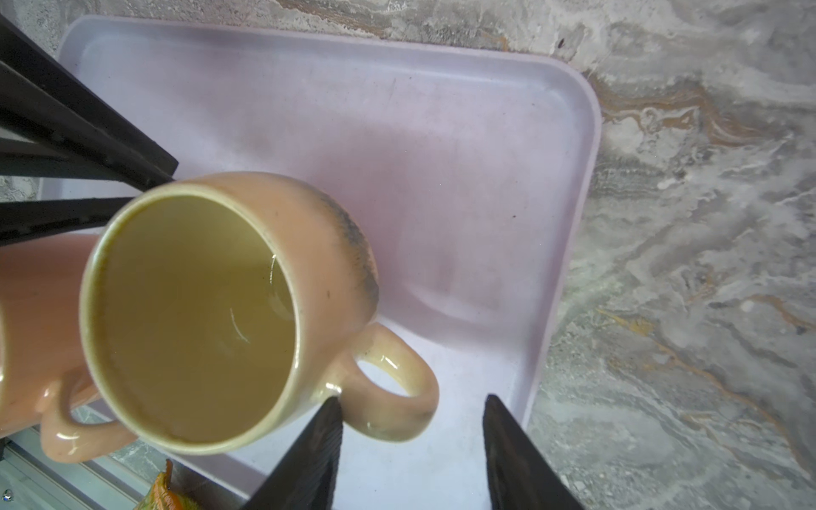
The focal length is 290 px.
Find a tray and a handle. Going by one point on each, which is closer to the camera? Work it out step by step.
Tray: at (449, 140), depth: about 16.1 cm
Handle: at (372, 418), depth: about 8.9 cm
Depths: 8.9 < 16.1
Closer to the camera: handle
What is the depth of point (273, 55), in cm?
18.7
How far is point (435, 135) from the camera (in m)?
0.163
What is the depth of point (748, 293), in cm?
13.2
